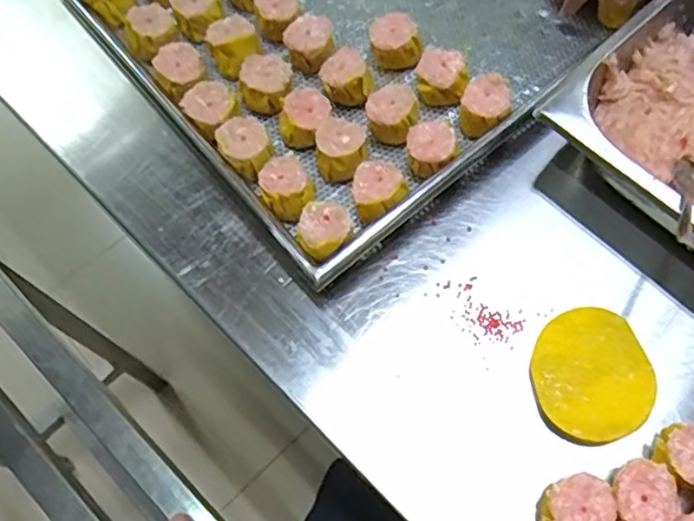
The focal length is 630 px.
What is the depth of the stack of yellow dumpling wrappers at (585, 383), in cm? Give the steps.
Edges: (593, 306), (593, 445)
Actual size ~ 8.7 cm
Size in pixels = 445 - 306 = 139 px
Distance = focal length * actual size / size in pixels = 630 * 8.7 / 139 = 39.4 cm
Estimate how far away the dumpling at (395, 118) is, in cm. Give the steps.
Edges: (391, 83), (391, 146)
Actual size ~ 4.6 cm
Size in pixels = 146 - 83 = 63 px
Distance = focal length * actual size / size in pixels = 630 * 4.6 / 63 = 46.0 cm
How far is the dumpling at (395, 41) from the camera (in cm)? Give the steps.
Edges: (395, 11), (395, 71)
Actual size ~ 4.7 cm
Size in pixels = 71 - 11 = 60 px
Distance = focal length * actual size / size in pixels = 630 * 4.7 / 60 = 49.4 cm
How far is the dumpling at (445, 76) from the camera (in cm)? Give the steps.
Edges: (441, 47), (441, 107)
Actual size ~ 4.6 cm
Size in pixels = 107 - 47 = 60 px
Distance = focal length * actual size / size in pixels = 630 * 4.6 / 60 = 48.3 cm
